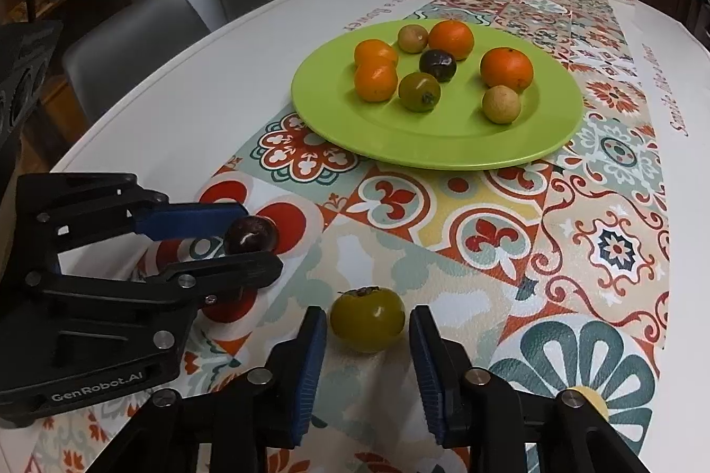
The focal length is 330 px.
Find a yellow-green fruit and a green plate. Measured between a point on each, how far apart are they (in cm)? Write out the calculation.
Yellow-green fruit: pixel (367, 317), depth ≈ 11.5 cm
Green plate: pixel (449, 138), depth ≈ 18.9 cm
Gap across the image ≈ 10.0 cm
Depth gap = 18.9 - 11.5 = 7.4 cm
Straight-line distance = √(gap across the image² + depth gap²) = √(10.0² + 7.4²) = 12.4 cm
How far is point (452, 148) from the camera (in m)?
0.171
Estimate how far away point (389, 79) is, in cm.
20.4
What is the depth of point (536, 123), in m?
0.181
